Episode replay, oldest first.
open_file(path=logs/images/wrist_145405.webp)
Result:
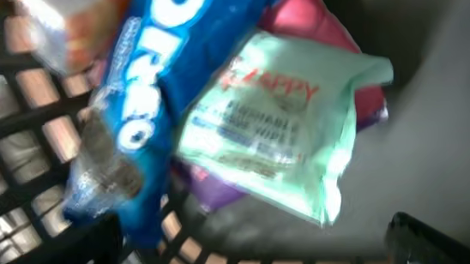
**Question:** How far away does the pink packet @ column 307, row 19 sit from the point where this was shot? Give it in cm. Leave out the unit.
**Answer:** 11.1

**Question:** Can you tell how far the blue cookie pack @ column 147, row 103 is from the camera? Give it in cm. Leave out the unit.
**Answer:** 11.0

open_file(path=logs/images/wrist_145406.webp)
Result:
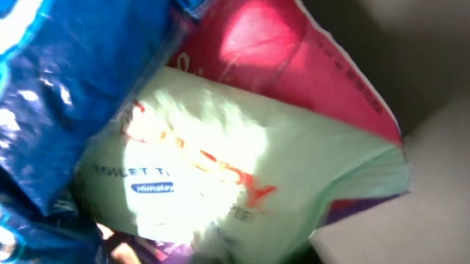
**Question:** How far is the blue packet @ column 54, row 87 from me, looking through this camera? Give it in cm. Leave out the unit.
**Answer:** 7.9

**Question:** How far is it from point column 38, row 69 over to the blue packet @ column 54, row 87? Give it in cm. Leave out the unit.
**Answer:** 0.6

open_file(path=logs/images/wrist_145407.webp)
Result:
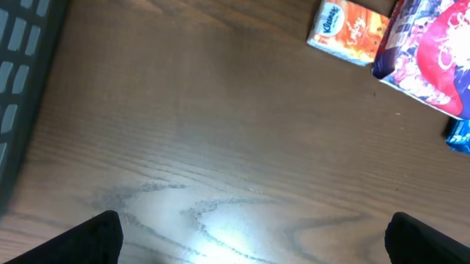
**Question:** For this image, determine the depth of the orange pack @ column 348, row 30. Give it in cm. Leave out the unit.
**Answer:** 28.5

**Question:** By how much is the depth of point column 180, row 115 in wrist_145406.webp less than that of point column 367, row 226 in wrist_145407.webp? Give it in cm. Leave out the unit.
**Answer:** 24.4

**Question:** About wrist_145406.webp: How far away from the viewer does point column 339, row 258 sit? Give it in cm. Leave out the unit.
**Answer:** 15.8

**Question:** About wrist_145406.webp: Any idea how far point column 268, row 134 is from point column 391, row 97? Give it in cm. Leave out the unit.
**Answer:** 7.5

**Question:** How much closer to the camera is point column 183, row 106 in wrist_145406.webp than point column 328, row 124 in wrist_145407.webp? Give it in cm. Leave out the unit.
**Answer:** 23.5

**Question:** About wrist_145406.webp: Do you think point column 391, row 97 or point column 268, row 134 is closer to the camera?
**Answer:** point column 268, row 134

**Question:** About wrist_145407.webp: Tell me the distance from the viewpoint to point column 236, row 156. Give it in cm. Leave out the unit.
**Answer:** 32.2

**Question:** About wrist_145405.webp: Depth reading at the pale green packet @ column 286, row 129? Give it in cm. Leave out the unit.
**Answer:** 10.9

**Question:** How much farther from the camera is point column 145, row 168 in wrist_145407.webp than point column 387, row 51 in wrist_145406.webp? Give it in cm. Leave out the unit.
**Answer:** 20.6

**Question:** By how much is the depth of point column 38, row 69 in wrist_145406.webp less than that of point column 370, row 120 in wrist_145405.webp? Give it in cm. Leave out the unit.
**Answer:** 5.5

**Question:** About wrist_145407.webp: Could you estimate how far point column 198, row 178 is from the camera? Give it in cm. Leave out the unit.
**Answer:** 32.3

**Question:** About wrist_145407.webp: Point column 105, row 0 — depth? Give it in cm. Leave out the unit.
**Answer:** 30.8

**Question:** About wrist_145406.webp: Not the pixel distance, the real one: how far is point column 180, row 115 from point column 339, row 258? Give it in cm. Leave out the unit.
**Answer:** 13.2

